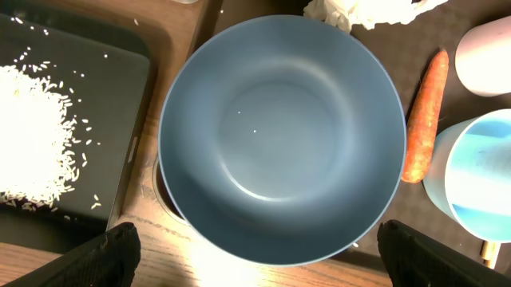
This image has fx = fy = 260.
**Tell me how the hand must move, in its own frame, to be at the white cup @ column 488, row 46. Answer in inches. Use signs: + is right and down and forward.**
(8.4, -1.9, 7.2)

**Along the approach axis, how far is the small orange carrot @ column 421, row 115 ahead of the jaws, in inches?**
6.4

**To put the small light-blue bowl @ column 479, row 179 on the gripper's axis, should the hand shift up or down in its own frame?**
down

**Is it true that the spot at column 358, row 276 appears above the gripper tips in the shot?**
no

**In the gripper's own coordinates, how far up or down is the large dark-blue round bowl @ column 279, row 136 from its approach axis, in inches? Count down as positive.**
1.3

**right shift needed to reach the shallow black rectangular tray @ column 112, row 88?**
no

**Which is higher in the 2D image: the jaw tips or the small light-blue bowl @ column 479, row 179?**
the small light-blue bowl @ column 479, row 179

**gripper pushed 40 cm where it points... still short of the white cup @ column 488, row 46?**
no

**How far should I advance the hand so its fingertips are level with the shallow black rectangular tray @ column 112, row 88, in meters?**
0.165

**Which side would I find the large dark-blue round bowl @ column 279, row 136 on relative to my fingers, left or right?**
right

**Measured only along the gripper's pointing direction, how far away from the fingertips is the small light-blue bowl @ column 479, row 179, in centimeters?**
11.1

